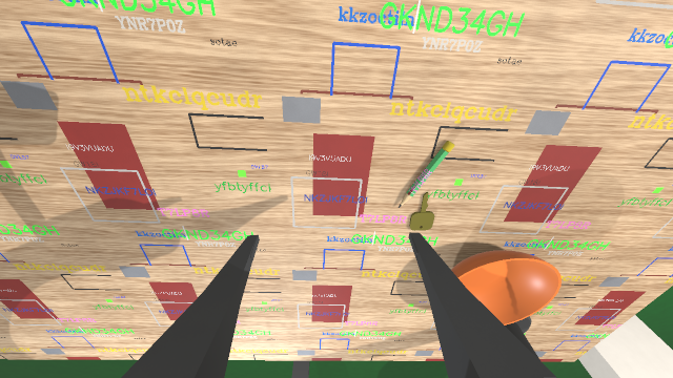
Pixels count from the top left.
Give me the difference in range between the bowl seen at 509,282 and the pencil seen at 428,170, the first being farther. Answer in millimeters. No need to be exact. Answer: 101 millimetres
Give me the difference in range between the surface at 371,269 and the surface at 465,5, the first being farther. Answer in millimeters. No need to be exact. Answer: 157 millimetres
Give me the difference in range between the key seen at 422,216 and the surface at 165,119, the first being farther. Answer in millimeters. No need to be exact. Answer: 64 millimetres
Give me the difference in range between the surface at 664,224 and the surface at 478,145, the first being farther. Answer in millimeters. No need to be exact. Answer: 62 millimetres
